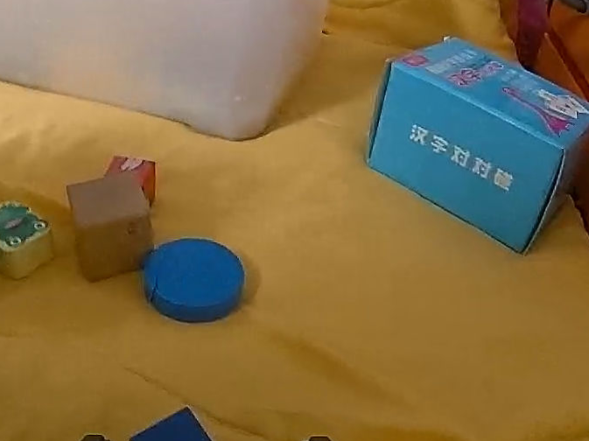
After mirroring the image left-to-right, is the wooden cube near <110, 210> on the left or right side? Format: JSON
=> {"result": "right"}
Looking at this photo's reflection in a mirror, which side of the picture is the wooden cube near <110, 210> on, right or left? Format: JSON
=> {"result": "right"}
